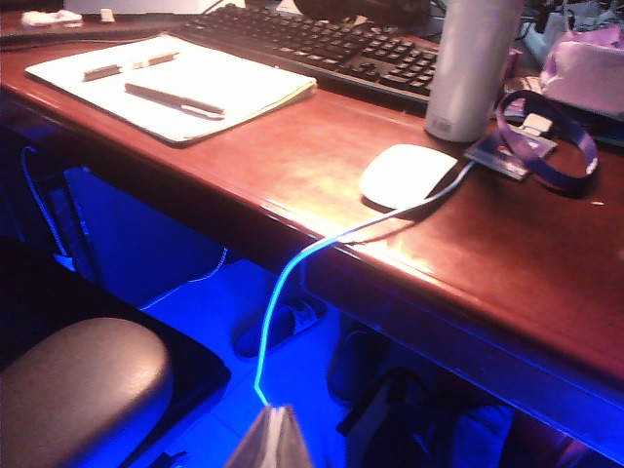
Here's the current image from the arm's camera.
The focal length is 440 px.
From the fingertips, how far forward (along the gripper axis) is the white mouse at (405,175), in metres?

0.294

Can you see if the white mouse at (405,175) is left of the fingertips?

no

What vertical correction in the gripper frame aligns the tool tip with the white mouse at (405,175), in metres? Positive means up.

-0.060

